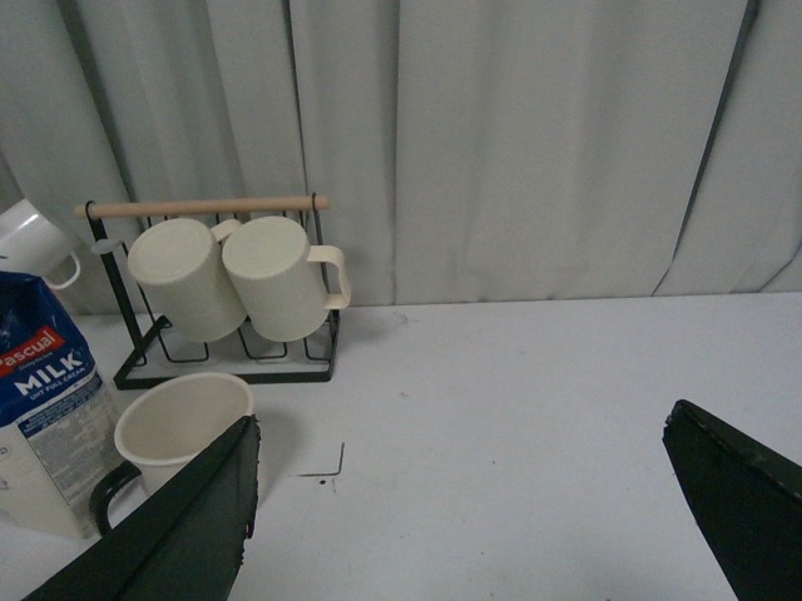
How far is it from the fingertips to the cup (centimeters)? 36.2 cm
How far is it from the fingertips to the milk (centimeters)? 33.0 cm
